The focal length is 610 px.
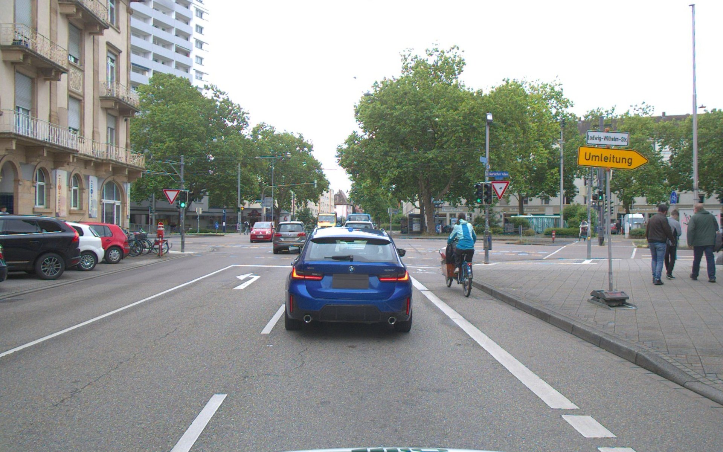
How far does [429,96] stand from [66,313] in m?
57.7

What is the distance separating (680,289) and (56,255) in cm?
1570

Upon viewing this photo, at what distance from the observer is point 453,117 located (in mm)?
62843

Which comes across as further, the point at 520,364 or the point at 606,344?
the point at 606,344

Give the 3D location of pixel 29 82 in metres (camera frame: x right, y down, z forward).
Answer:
(-15.37, -6.08, 27.69)

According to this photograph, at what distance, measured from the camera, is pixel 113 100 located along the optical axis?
35.2 meters

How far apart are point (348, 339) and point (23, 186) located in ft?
78.5

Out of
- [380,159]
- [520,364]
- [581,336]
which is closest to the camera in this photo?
[520,364]

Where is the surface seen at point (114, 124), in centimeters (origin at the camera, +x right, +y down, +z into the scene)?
(-1571, -578, 3778)

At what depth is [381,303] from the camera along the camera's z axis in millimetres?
7688

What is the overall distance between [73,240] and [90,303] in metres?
5.59

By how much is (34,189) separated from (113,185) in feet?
34.4

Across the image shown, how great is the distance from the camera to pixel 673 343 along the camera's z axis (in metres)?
7.44

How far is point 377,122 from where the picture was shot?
66.6 m

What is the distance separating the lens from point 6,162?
25.4 m

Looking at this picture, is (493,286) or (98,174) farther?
(98,174)

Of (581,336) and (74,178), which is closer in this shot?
(581,336)

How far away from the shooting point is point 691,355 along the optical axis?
6.78 meters

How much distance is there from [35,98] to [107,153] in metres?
6.62

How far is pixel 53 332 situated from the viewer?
8986 mm

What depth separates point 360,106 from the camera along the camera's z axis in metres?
71.5

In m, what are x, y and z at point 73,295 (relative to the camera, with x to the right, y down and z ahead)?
(-6.72, 1.60, 13.93)

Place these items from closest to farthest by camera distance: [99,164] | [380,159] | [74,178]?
[74,178] < [99,164] < [380,159]
